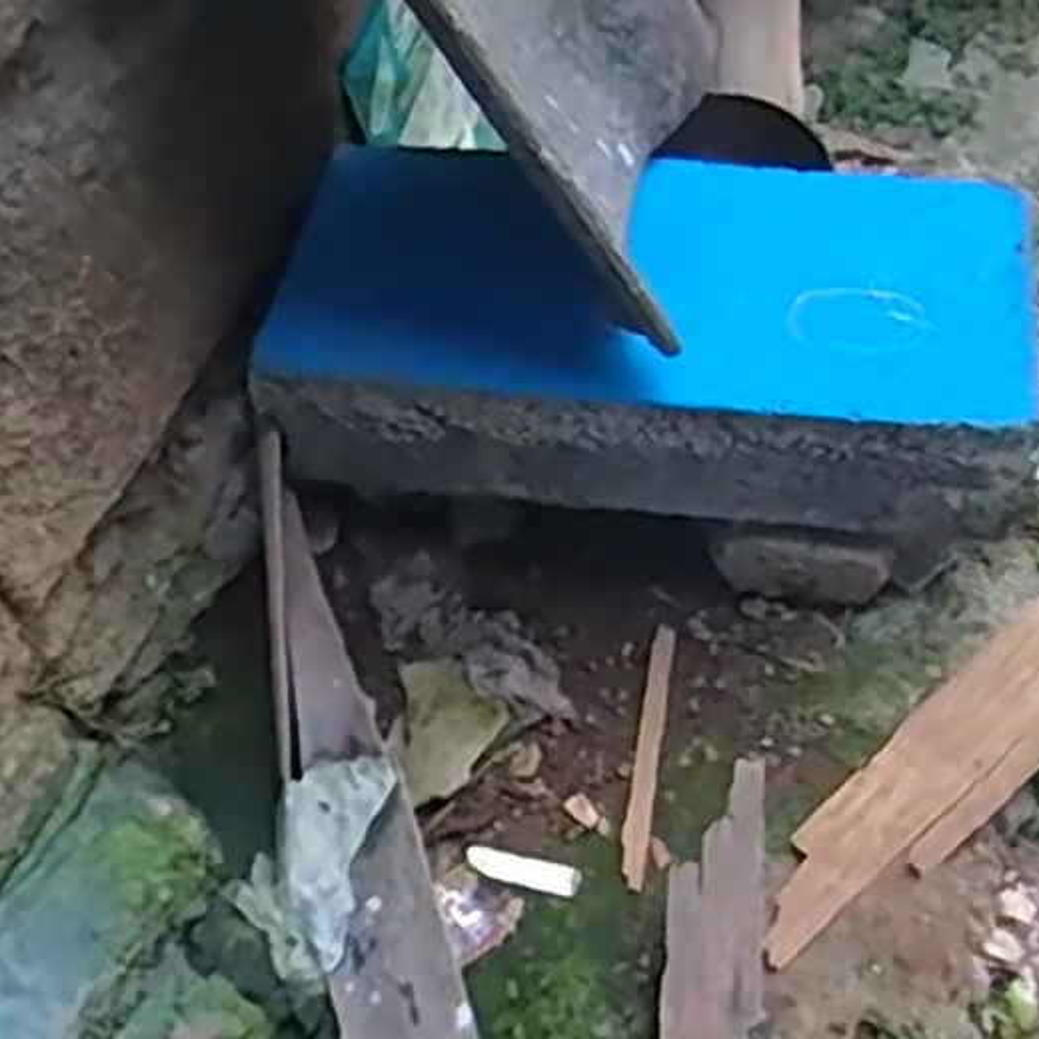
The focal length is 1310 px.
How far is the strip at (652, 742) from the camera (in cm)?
71.7
